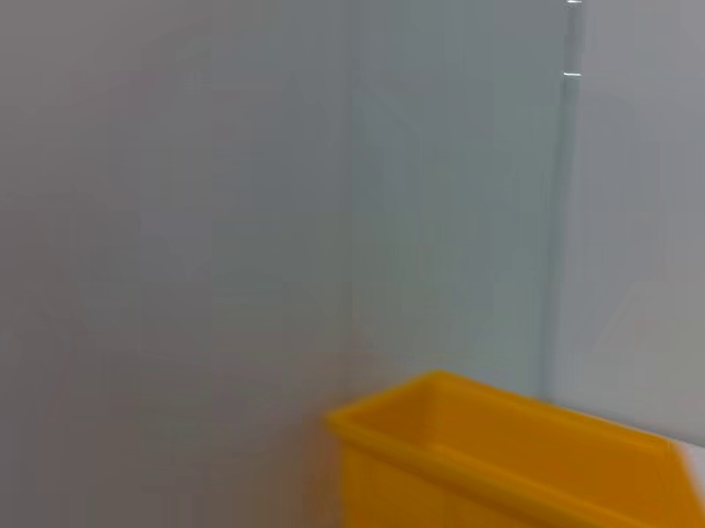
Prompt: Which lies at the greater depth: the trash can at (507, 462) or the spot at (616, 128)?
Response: the spot at (616, 128)

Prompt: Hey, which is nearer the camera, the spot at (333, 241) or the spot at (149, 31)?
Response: the spot at (149, 31)

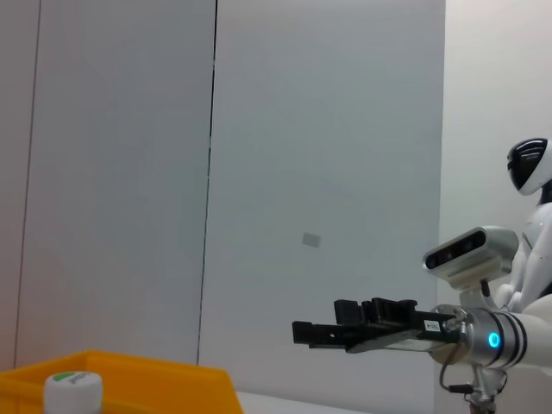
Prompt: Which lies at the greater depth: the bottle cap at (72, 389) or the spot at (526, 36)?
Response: the spot at (526, 36)

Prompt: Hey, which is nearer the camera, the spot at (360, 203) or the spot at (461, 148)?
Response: the spot at (360, 203)

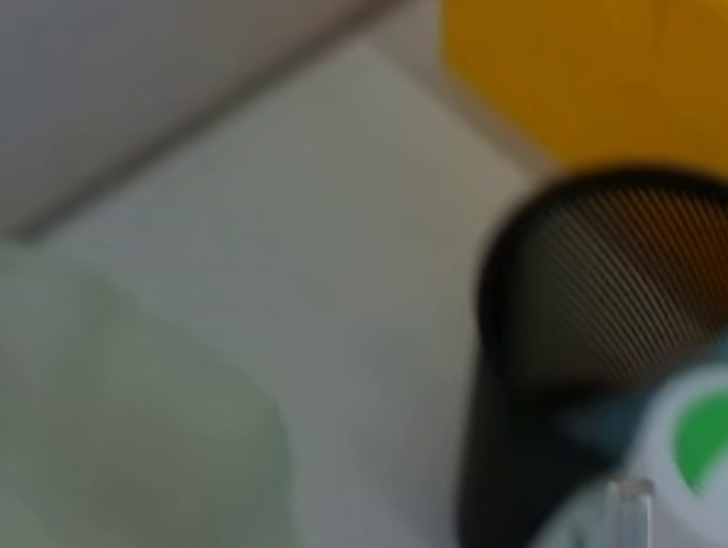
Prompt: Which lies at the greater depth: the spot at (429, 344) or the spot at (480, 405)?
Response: the spot at (429, 344)

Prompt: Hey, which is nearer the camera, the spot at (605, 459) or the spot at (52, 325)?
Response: the spot at (605, 459)

